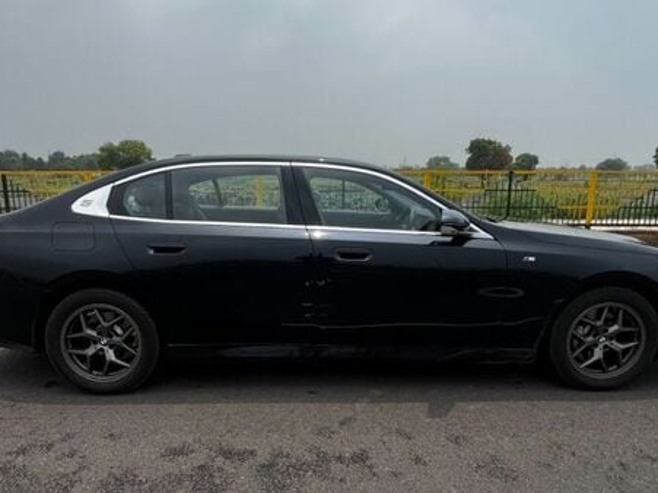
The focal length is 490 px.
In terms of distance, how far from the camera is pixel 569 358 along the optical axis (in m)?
3.26

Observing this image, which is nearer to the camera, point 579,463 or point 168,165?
point 579,463

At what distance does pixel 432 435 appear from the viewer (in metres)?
2.73

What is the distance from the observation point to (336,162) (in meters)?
3.34

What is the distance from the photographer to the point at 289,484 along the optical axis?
7.47 feet

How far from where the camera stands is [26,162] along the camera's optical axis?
46.7 feet

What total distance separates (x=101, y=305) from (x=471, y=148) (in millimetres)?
63924

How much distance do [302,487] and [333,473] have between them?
0.60 ft

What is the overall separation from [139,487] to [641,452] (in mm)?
2522

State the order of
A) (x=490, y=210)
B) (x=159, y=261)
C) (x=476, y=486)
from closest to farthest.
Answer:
(x=476, y=486) → (x=159, y=261) → (x=490, y=210)

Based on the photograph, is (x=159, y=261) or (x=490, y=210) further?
(x=490, y=210)

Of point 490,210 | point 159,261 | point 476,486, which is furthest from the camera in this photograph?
point 490,210

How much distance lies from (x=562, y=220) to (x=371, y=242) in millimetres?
6305

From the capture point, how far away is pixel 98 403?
3051 millimetres

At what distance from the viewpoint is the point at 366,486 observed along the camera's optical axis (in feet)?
7.46

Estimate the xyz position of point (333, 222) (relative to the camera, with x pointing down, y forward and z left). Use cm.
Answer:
(-16, 317, -3)

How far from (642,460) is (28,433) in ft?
10.7

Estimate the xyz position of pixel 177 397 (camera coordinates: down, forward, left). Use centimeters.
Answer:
(97, 313, 97)

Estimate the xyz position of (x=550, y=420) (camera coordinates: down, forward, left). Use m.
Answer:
(1.02, 2.90, -1.30)

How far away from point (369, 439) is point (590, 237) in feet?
6.79

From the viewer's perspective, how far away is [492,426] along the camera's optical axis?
2.83 m

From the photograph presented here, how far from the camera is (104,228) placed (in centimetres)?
310
